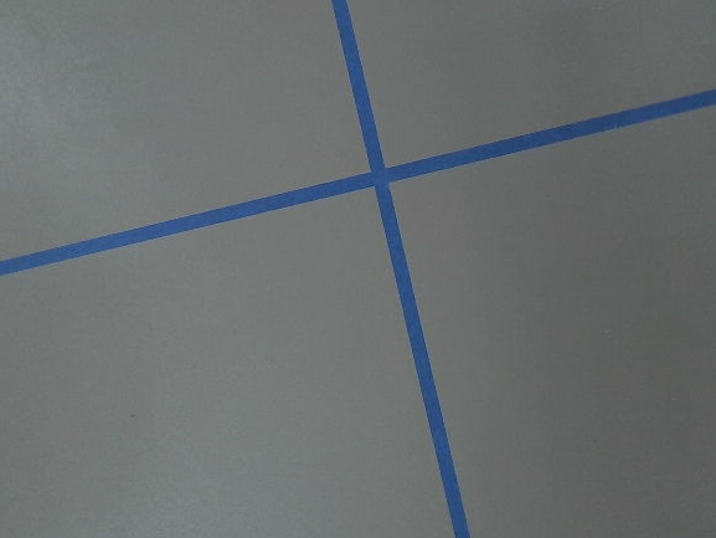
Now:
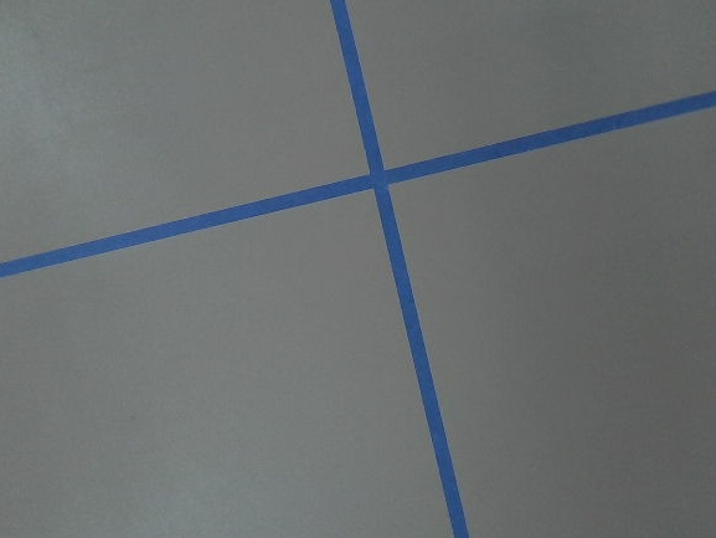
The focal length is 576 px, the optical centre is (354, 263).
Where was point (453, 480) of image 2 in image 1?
[454, 479]
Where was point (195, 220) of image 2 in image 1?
[195, 218]
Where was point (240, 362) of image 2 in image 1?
[240, 360]
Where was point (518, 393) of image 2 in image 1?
[518, 391]
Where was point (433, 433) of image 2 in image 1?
[434, 431]
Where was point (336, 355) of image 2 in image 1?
[337, 354]
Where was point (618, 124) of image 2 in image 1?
[619, 122]
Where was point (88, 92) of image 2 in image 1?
[88, 90]
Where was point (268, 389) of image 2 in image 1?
[268, 388]
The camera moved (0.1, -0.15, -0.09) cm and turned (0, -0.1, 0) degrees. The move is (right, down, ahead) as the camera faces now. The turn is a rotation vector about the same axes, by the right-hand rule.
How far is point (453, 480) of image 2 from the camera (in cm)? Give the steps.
In image 1: (454, 479)
Lens distortion: small
With the camera's turn undone = (454, 479) rotated by (0, 0.1, 0) degrees = (455, 479)
Shift in x = 455 − 453 = 2 px, too small to triangulate
Depth ≈ 39.8 cm
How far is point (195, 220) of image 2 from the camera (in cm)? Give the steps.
In image 1: (195, 218)
Lens distortion: small
With the camera's turn undone = (195, 218) rotated by (0, 0.1, 0) degrees = (196, 218)
Shift in y = 218 − 220 = -2 px, too small to triangulate
Depth ≈ 40.7 cm
